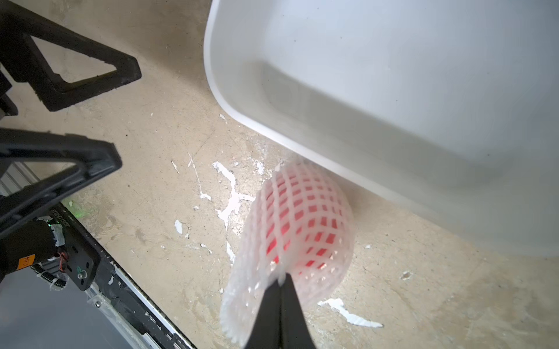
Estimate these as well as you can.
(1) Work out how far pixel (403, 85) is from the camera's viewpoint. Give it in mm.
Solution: 157 mm.
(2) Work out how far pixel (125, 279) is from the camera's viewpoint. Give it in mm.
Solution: 300 mm.
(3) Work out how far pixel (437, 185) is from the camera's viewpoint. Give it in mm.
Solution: 156 mm.
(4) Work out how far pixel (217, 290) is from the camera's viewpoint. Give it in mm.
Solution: 246 mm.
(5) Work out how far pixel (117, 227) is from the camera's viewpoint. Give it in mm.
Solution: 295 mm.
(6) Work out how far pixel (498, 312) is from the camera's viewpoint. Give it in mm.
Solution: 156 mm.
